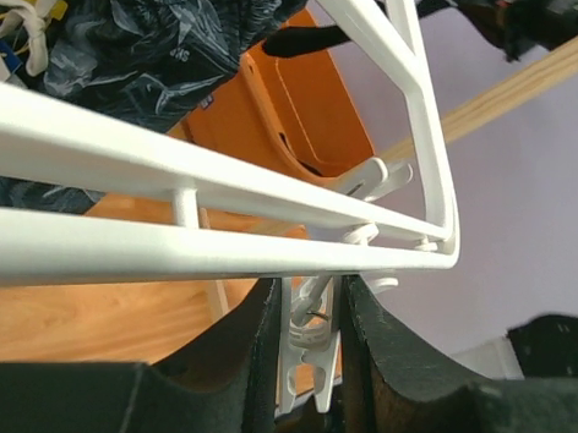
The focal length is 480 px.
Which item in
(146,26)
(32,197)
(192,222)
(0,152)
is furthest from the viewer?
(32,197)

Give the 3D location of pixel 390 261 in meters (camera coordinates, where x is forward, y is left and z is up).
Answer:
(0.143, -0.031, -0.013)

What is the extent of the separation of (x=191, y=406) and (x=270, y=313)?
6.7 centimetres

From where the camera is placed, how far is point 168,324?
1.862 feet

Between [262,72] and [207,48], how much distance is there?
60.5 cm

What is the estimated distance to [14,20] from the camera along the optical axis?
30.6 centimetres

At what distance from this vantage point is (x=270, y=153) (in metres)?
0.606

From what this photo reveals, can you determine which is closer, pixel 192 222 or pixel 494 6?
pixel 192 222

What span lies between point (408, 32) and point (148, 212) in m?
0.502

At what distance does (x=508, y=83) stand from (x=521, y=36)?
134 millimetres

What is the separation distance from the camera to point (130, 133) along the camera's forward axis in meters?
0.067

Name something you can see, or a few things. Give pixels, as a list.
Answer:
- white clip [314, 358]

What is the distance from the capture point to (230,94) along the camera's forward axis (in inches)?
24.89

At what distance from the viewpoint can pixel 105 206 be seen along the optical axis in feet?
1.924

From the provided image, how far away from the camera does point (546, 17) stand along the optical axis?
18.20 inches

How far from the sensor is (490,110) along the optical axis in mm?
415

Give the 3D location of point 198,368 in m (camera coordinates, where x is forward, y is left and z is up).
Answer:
(0.075, 0.014, -0.024)

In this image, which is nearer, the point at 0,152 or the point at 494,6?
the point at 0,152
